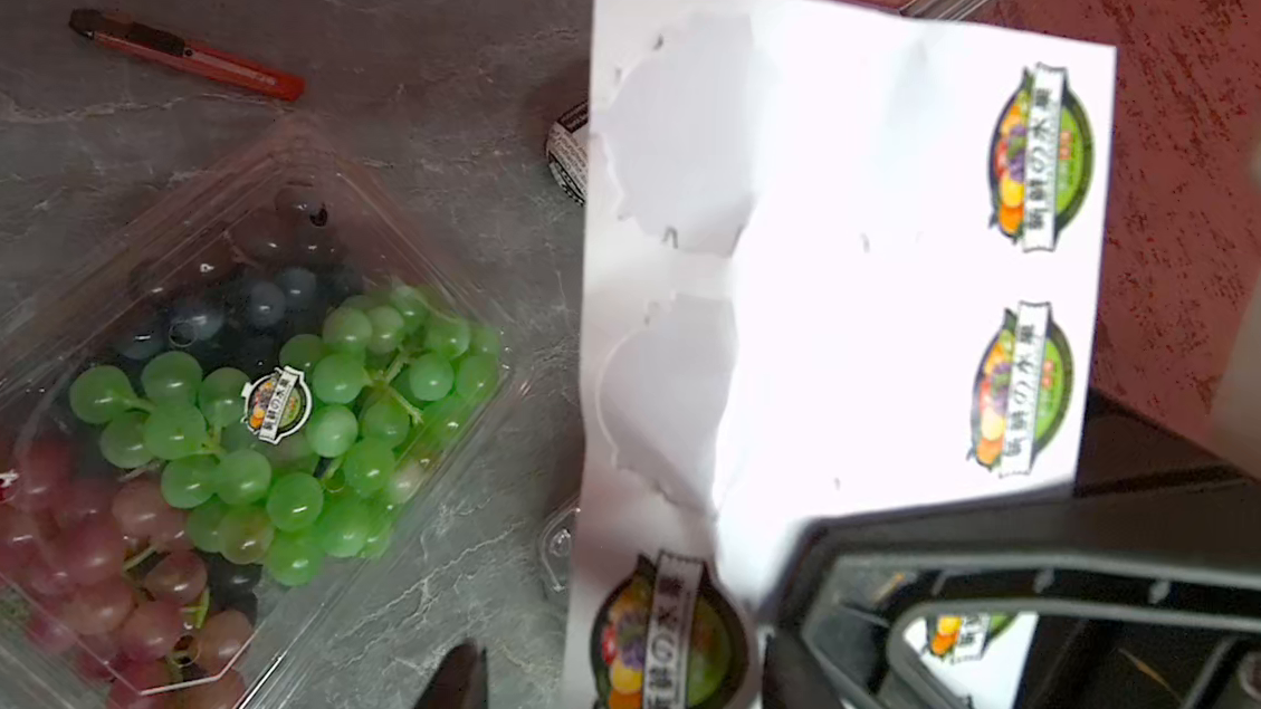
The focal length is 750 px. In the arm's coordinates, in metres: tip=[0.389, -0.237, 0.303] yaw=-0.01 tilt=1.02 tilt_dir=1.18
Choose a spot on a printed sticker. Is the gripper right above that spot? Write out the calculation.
Printed sticker: at (662, 644)
Spot straight below the gripper: (626, 673)
Error right in the image ≈ 0.001 m
Error up in the image ≈ 0.003 m
Image right, in the arm's axes = (cos(yaw), sin(yaw)) = (cos(-0.01), sin(-0.01)) = (1.000, -0.010)
Image up, in the arm's axes = (-sin(yaw), cos(yaw)) = (0.010, 1.000)
Move = error right · image right + error up · image up = 0.001 · (1.000, -0.010) + 0.003 · (0.010, 1.000) = (0.001, 0.003) m
New position = tip + move = (0.389, -0.237) + (0.001, 0.003) = (0.390, -0.234) m
Length of the move = √(0.001² + 0.003²) = 0.003 m
Lined up (within 0.02 m)? 0.003 < 0.02, so yes
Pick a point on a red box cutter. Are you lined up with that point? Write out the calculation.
Red box cutter: at (187, 54)
Spot straight below the gripper: (626, 673)
Error right in the image ≈ -0.087 m
Error up in the image ≈ 0.246 m
Image right, in the arm's axes = (cos(yaw), sin(yaw)) = (cos(-0.01), sin(-0.01)) = (1.000, -0.010)
Image up, in the arm's axes = (-sin(yaw), cos(yaw)) = (0.010, 1.000)
Move = error right · image right + error up · image up = -0.087 · (1.000, -0.010) + 0.246 · (0.010, 1.000) = (-0.085, 0.247) m
New position = tip + move = (0.389, -0.237) + (-0.085, 0.247) = (0.304, 0.010) m
Length of the move = √((-0.085)² + 0.247²) = 0.261 m
Lined up (within 0.02 m)? 0.261 ≥ 0.02, so no
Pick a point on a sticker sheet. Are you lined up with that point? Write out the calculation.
Sticker sheet: at (836, 235)
Spot straight below the gripper: (626, 673)
Error right in the image ≈ 0.005 m
Error up in the image ≈ 0.042 m
Image right, in the arm's axes = (cos(yaw), sin(yaw)) = (cos(-0.01), sin(-0.01)) = (1.000, -0.010)
Image up, in the arm's axes = (-sin(yaw), cos(yaw)) = (0.010, 1.000)
Move = error right · image right + error up · image up = 0.005 · (1.000, -0.010) + 0.042 · (0.010, 1.000) = (0.005, 0.042) m
New position = tip + move = (0.389, -0.237) + (0.005, 0.042) = (0.394, -0.195) m
Length of the move = √(0.005² + 0.042²) = 0.042 m
Lined up (within 0.02 m)? 0.042 ≥ 0.02, so no
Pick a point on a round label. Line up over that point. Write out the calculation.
Round label: at (275, 401)
Spot straight below the gripper: (626, 673)
Error right in the image ≈ -0.026 m
Error up in the image ≈ 0.073 m
Image right, in the arm's axes = (cos(yaw), sin(yaw)) = (cos(-0.01), sin(-0.01)) = (1.000, -0.010)
Image up, in the arm's axes = (-sin(yaw), cos(yaw)) = (0.010, 1.000)
Move = error right · image right + error up · image up = -0.026 · (1.000, -0.010) + 0.073 · (0.010, 1.000) = (-0.025, 0.073) m
New position = tip + move = (0.389, -0.237) + (-0.025, 0.073) = (0.364, -0.164) m
Length of the move = √((-0.025)² + 0.073²) = 0.077 m
Lined up already (within 0.02 m)? 0.077 ≥ 0.02, so no
